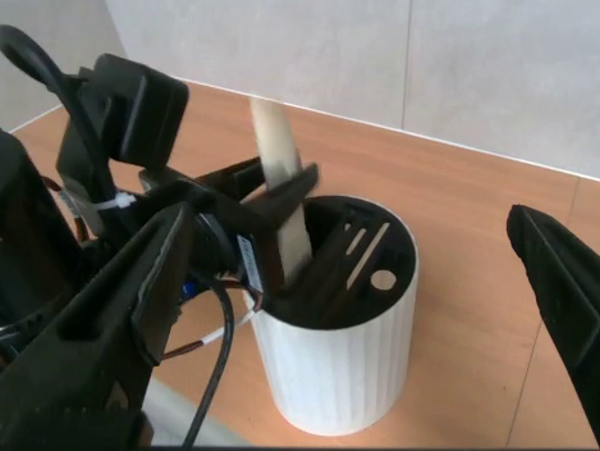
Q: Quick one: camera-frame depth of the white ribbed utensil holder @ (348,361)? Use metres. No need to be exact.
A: 0.34
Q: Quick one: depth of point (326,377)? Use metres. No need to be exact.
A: 0.35
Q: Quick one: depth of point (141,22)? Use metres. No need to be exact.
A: 1.01
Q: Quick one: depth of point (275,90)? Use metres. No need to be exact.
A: 0.90
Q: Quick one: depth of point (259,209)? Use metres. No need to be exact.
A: 0.27
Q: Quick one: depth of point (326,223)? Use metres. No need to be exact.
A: 0.39
